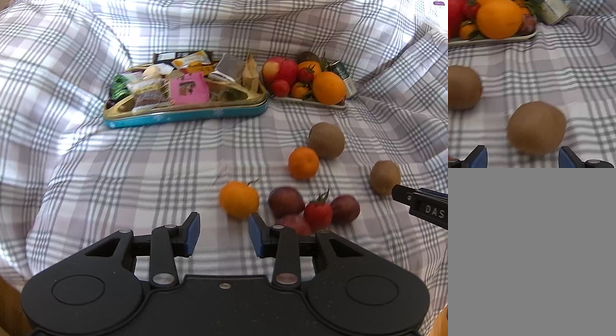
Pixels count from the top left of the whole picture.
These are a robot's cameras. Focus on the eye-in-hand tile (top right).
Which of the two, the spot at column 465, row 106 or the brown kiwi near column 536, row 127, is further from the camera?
It would be the spot at column 465, row 106.
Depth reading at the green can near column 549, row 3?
Looks like 43.8 centimeters.
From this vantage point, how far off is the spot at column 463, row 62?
35.4 centimeters, roughly.
